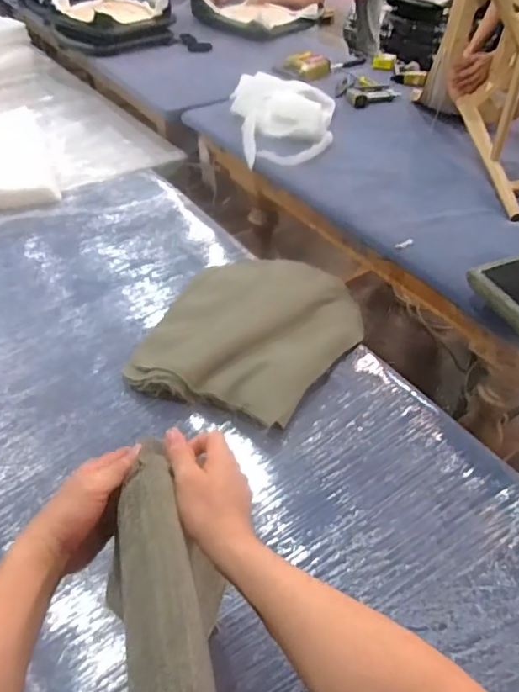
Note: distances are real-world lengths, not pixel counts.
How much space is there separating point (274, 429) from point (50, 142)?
1649 millimetres

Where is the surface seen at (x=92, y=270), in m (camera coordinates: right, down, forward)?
(-0.450, -0.198, 1.466)

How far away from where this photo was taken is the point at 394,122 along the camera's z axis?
74.78 inches

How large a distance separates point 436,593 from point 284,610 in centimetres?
52.0

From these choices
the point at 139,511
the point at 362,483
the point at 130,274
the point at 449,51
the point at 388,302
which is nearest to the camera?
the point at 139,511

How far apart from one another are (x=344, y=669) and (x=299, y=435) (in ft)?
2.28

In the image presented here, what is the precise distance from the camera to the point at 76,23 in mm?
2316

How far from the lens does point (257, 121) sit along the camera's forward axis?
1772 mm

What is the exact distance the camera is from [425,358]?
7.069 feet

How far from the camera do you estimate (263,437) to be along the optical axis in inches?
40.74

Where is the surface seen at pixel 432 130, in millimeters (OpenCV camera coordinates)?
(593, -727, 1858)

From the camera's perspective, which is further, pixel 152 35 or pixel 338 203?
pixel 152 35

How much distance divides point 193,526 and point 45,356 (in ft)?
2.82

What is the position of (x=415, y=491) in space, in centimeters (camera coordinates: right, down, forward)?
(29.0, 27.2, 96.2)

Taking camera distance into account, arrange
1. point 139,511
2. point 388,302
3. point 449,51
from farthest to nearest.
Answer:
1. point 388,302
2. point 449,51
3. point 139,511

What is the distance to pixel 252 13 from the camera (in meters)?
2.53

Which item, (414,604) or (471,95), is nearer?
(414,604)

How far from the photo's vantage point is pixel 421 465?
39.64 inches

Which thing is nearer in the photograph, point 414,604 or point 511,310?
point 414,604

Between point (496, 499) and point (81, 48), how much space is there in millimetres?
2403

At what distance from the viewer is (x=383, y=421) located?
1105 millimetres

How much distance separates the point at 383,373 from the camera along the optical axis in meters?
1.23

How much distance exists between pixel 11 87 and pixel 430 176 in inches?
72.80
